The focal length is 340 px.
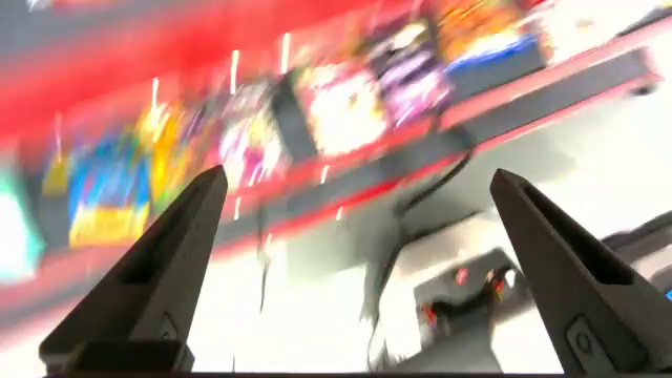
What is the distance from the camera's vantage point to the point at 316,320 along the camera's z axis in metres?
1.075

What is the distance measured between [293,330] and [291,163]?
677 millimetres

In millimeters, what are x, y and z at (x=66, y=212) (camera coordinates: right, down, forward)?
(-428, 24, 552)

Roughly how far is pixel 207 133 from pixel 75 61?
21.2 cm

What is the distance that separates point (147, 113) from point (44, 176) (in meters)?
0.186

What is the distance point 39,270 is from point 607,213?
146.4cm

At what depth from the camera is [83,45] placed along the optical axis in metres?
0.516

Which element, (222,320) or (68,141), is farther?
(222,320)

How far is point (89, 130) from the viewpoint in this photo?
54.6 centimetres

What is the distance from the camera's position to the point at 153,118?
55.9 cm

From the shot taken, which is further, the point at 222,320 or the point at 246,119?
the point at 222,320

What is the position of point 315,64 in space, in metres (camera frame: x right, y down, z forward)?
(-0.034, -0.216, 0.569)

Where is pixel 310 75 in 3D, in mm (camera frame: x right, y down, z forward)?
(-43, -200, 572)

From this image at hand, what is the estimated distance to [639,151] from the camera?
3.896ft

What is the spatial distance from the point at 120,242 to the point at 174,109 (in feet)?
0.753

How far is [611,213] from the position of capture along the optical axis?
112.4 cm

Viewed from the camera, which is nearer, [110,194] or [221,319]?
[110,194]

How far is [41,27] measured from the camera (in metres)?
0.503

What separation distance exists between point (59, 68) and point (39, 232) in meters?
0.253

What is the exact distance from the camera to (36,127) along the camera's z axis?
1.736 feet

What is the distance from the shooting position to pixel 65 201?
1.797 feet
